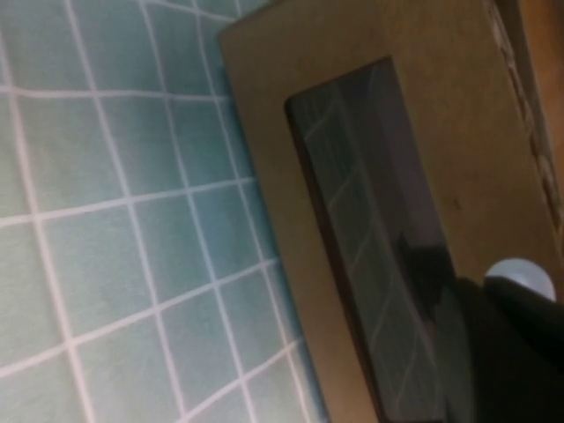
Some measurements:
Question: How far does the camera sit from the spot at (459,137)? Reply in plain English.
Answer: Somewhere near 0.235 m.

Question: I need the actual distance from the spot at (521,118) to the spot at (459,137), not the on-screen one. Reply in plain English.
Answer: ~0.025 m

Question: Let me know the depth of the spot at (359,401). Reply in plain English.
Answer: Somewhere near 0.282 m.

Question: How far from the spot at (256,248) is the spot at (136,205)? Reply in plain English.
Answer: I get 0.086 m.

